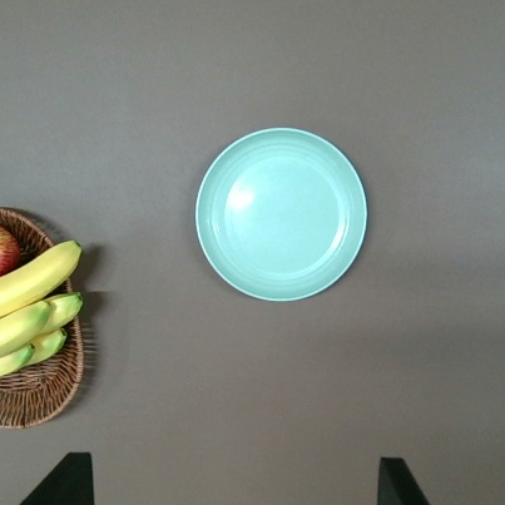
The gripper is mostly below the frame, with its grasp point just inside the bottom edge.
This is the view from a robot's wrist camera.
What lateral correction lines the TCP up with the mint-green plate at [281, 214] in centimetres? No need to be exact. 3 to the right
What is the forward (approach-axis) distance from the jaw tips to the mint-green plate at [281, 214] in centimetres? No need to be exact. Digits only. 43
